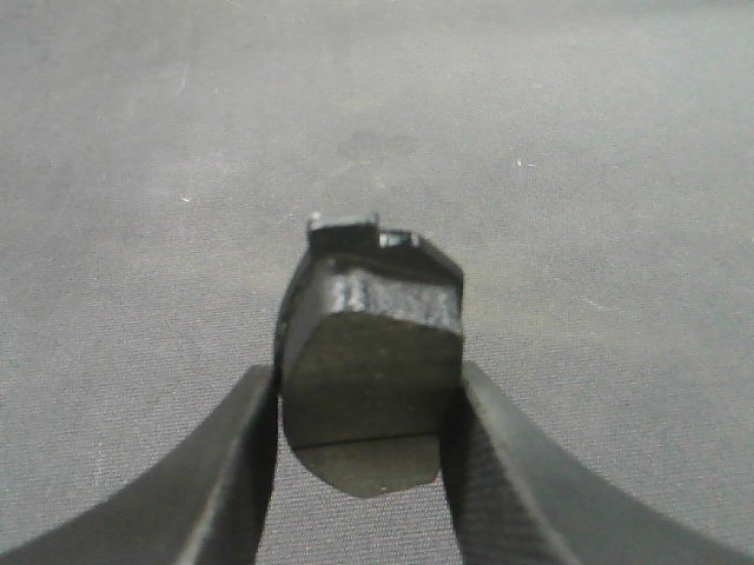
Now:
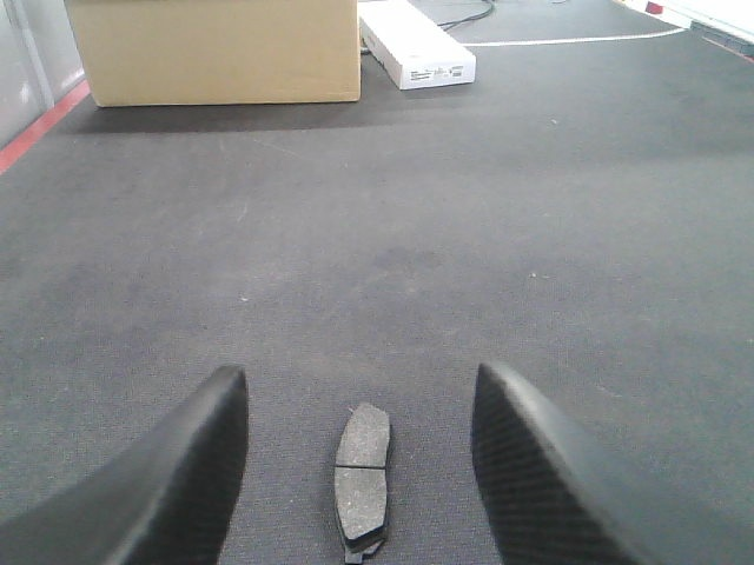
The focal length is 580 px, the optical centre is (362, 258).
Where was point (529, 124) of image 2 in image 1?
out of view
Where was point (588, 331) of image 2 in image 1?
[577, 232]
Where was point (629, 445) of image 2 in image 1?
[617, 367]
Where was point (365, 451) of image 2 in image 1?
hidden
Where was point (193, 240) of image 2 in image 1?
[123, 123]
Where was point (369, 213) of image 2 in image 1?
[331, 86]
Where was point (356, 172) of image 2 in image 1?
[315, 30]
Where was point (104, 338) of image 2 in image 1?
[23, 251]
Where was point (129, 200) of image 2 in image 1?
[42, 70]
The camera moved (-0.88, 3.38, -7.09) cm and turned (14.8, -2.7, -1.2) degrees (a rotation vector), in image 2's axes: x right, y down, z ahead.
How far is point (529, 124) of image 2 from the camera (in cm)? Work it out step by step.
Same point in image 1: out of view, so can't triangulate
Estimated depth ≈ 88.3 cm
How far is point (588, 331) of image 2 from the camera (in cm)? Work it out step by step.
Same point in image 1: (577, 232)
Lens distortion: small
Without the rotation = (577, 232) rotated by (-14.8, 2.7, 1.2) degrees = (613, 390)
Shift in y = 390 − 331 = 59 px
Pixels from centre = 390 − 258 = 132 px
Depth = (focal length × move down − pixels from centre × move ahead) ÷ shift = (580 × 3.38 − 132 × (-7.09)) ÷ 59 = (1960.4 − (-935.88)) ÷ 59 = 2896.28 ÷ 59 = 49.1 cm
